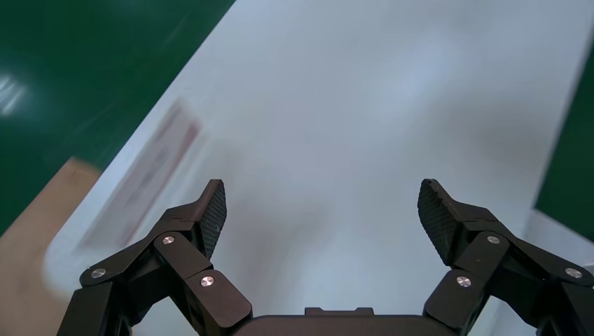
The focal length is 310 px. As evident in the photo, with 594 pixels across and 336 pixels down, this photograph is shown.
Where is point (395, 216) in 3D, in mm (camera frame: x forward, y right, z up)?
(394, 126, -58)

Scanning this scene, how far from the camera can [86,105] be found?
1.610 feet

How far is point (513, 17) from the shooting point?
488 mm

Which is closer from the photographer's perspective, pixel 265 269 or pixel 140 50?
pixel 265 269

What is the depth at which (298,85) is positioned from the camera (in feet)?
1.38

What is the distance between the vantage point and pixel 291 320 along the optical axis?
2.87 inches

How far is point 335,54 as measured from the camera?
0.44 metres

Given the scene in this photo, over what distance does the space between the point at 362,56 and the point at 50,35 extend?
51.9cm

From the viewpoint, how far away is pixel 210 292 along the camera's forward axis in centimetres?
8.3

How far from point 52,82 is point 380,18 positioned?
1.748 feet

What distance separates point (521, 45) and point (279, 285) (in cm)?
51.5

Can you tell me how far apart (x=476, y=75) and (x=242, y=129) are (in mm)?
353

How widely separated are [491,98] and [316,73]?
0.855 feet

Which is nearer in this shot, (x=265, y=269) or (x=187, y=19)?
(x=265, y=269)

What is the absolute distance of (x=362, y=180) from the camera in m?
0.40

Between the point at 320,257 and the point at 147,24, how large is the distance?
499 mm

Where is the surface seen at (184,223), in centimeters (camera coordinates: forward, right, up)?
(11.9, -4.4, -2.0)

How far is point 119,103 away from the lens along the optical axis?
49.9 cm

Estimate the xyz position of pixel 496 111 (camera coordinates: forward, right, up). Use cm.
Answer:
(44.2, 29.1, 8.8)

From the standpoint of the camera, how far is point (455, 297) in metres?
0.08
